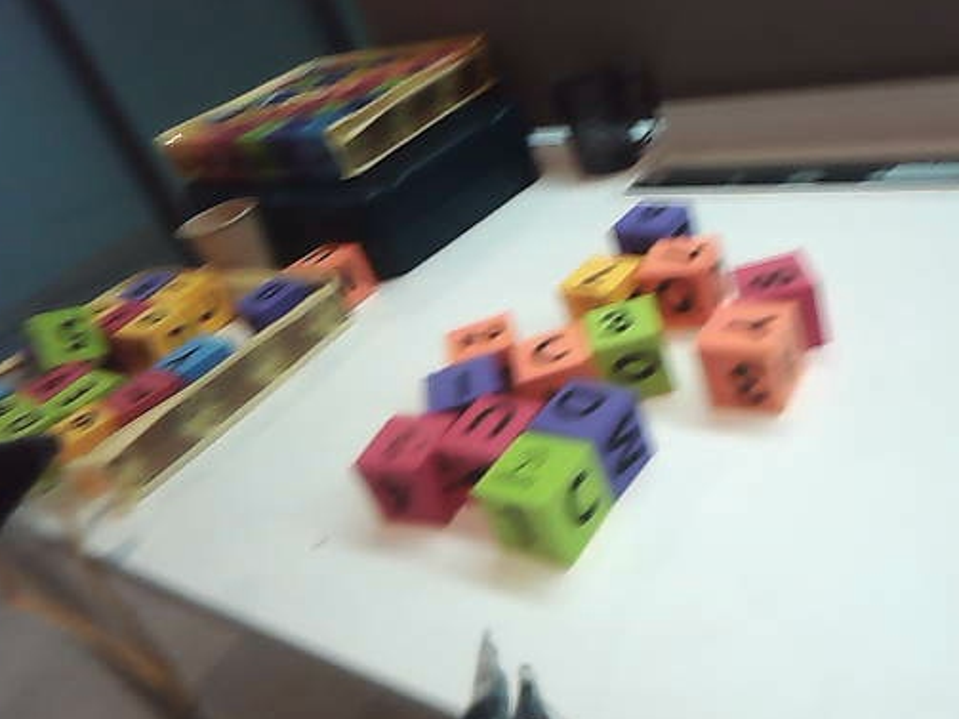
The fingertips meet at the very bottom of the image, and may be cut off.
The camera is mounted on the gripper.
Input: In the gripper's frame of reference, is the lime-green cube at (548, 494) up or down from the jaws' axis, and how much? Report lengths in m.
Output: Down 0.220 m
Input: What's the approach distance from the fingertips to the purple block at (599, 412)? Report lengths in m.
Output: Approx. 0.353 m
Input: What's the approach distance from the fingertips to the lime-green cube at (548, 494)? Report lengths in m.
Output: Approx. 0.291 m
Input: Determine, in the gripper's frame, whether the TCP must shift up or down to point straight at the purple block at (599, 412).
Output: Down
